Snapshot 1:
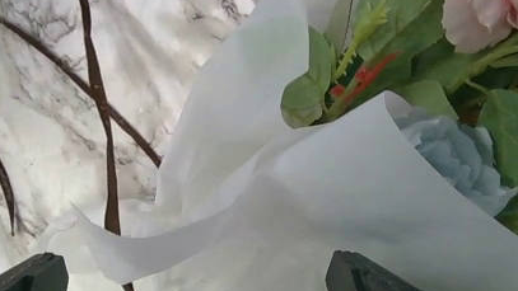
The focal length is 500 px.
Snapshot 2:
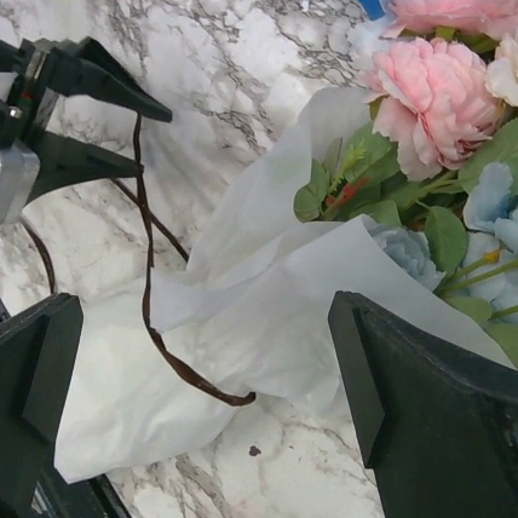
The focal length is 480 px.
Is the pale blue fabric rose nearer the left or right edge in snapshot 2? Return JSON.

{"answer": "right"}

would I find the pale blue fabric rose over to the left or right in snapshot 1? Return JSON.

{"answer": "right"}

